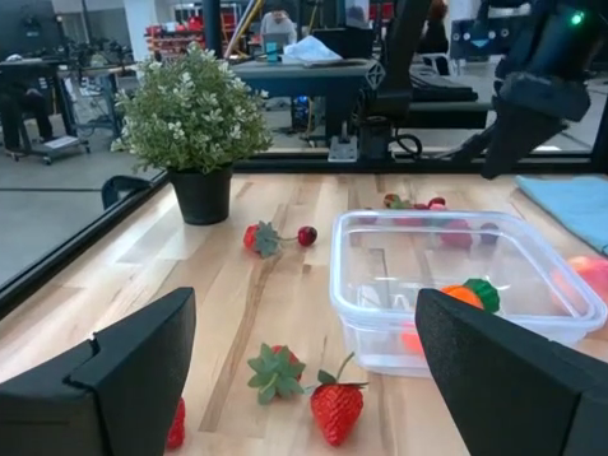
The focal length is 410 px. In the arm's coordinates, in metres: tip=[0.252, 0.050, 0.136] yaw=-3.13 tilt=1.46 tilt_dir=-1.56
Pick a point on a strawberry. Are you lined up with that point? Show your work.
Strawberry: at (335, 401)
Spot straight below the gripper: below the picture
Gap right in the picture ≈ 0.022 m
Gap up in the picture ≈ 0.092 m
Picture right, in the arm's axes = (cos(yaw), sin(yaw)) = (cos(-3.13), sin(-3.13)) = (-1.000, -0.012)
Picture up, in the arm's axes = (-sin(yaw), cos(yaw)) = (0.012, -1.000)
Move = gap right · picture right + gap up · picture up = 0.022 · (-1.000, -0.012) + 0.092 · (0.012, -1.000) = (-0.021, -0.092) m
New position = tip + move = (0.252, 0.050) + (-0.021, -0.092) = (0.231, -0.042) m
Distance to move = √((-0.021)² + (-0.092)²) = 0.094 m
Lined up (within 0.02 m)? 0.094 ≥ 0.02, so no
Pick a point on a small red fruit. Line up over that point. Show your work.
Small red fruit: at (307, 233)
Spot straight below the gripper: below the picture
Gap right in the picture ≈ 0.025 m
Gap up in the picture ≈ 0.338 m
Picture right, in the arm's axes = (cos(yaw), sin(yaw)) = (cos(-3.13), sin(-3.13)) = (-1.000, -0.012)
Picture up, in the arm's axes = (-sin(yaw), cos(yaw)) = (0.012, -1.000)
Move = gap right · picture right + gap up · picture up = 0.025 · (-1.000, -0.012) + 0.338 · (0.012, -1.000) = (-0.021, -0.338) m
New position = tip + move = (0.252, 0.050) + (-0.021, -0.338) = (0.231, -0.288) m
Distance to move = √((-0.021)² + (-0.338)²) = 0.339 m
Already lined up (within 0.02 m)? 0.339 ≥ 0.02, so no
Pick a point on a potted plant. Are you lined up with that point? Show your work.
Potted plant: at (194, 129)
Spot straight below the gripper: below the picture
Gap right in the picture ≈ -0.098 m
Gap up in the picture ≈ 0.382 m
Picture right, in the arm's axes = (cos(yaw), sin(yaw)) = (cos(-3.13), sin(-3.13)) = (-1.000, -0.012)
Picture up, in the arm's axes = (-sin(yaw), cos(yaw)) = (0.012, -1.000)
Move = gap right · picture right + gap up · picture up = -0.098 · (-1.000, -0.012) + 0.382 · (0.012, -1.000) = (0.103, -0.381) m
New position = tip + move = (0.252, 0.050) + (0.103, -0.381) = (0.355, -0.331) m
Distance to move = √(0.103² + (-0.381)²) = 0.395 m
Lined up (within 0.02 m)? 0.395 ≥ 0.02, so no
